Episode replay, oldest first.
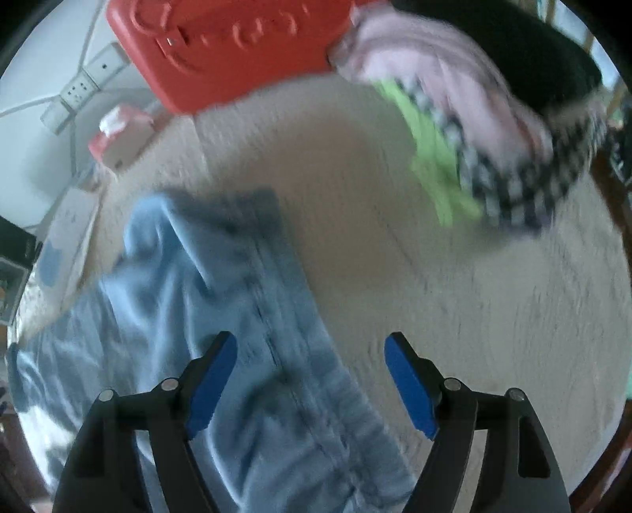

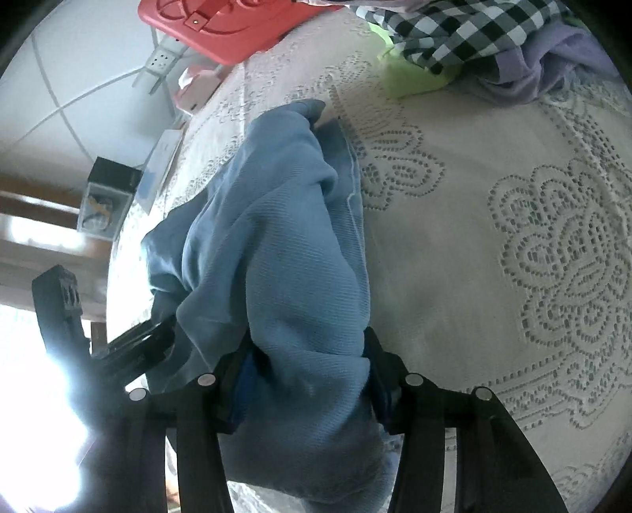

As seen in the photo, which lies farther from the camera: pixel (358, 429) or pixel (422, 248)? Pixel (422, 248).
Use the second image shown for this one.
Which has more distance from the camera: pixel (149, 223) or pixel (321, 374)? Pixel (149, 223).
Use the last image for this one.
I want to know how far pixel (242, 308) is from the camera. 10.9 centimetres.
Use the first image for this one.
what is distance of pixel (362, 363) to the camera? 14.0 centimetres.
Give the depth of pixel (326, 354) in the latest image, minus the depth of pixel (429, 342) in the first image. -4.8 centimetres.
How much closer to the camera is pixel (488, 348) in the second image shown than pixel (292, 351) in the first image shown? 6.1 centimetres.
